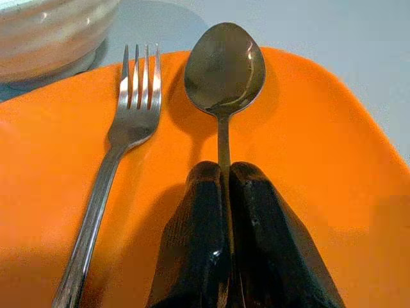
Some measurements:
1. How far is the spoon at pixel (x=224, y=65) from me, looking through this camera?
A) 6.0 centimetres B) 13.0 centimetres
B)
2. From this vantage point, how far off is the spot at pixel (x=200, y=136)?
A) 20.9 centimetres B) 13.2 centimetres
B)
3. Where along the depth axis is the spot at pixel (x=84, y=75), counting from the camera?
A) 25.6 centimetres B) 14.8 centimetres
B)
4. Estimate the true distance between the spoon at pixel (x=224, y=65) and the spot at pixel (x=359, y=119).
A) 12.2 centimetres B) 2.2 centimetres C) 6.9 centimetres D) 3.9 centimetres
C)
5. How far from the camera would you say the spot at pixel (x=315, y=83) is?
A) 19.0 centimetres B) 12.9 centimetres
B)
